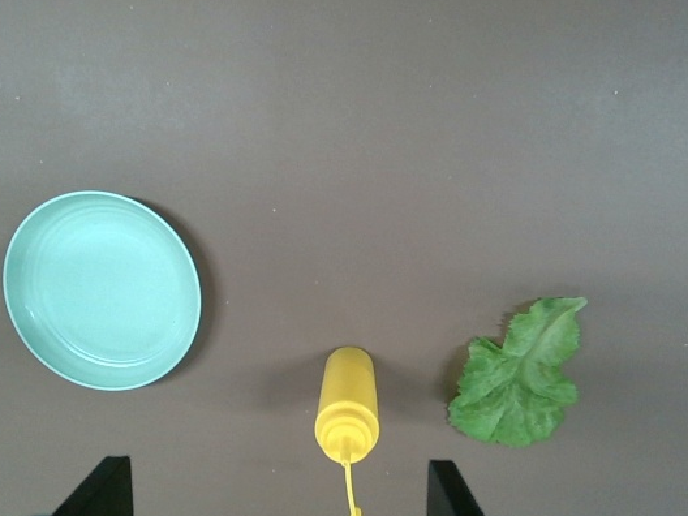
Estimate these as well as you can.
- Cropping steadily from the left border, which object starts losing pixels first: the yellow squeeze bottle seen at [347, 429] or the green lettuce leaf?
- The yellow squeeze bottle.
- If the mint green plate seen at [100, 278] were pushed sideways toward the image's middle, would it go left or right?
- Right.
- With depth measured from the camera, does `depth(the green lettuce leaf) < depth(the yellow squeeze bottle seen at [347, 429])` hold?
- No.
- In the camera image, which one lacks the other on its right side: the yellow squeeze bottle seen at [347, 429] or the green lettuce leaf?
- The green lettuce leaf.
